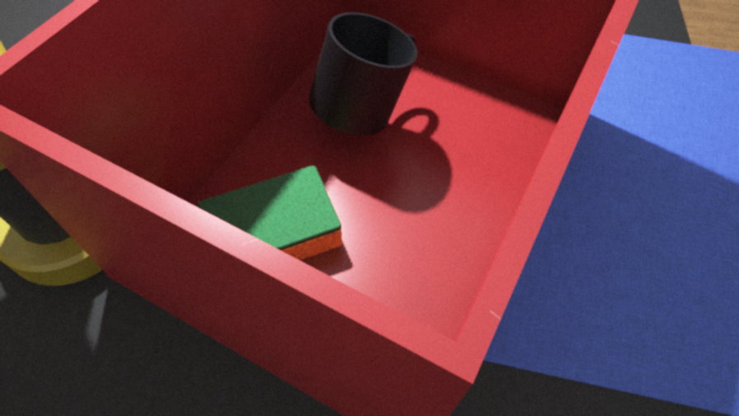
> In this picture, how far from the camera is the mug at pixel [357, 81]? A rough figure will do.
roughly 45 cm
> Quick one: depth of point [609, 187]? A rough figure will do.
roughly 52 cm
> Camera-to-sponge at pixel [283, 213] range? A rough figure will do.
roughly 45 cm
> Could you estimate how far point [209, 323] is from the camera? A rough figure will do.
roughly 39 cm
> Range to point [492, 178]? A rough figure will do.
roughly 52 cm
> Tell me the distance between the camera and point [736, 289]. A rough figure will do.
roughly 47 cm
